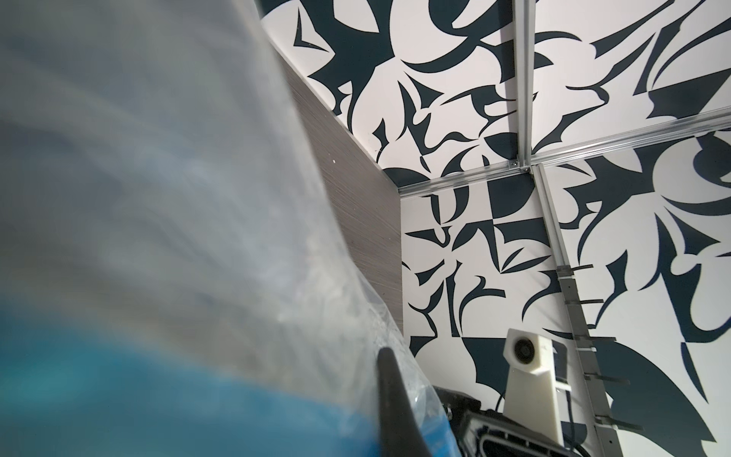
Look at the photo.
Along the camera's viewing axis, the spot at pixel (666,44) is 19.3 inches out.
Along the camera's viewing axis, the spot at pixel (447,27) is 18.6 inches out.
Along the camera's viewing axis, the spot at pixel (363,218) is 26.5 inches out.
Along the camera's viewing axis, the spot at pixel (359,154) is 28.3 inches out.
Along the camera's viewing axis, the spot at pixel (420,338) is 31.7 inches out.
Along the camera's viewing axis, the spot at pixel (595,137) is 28.1 inches out.
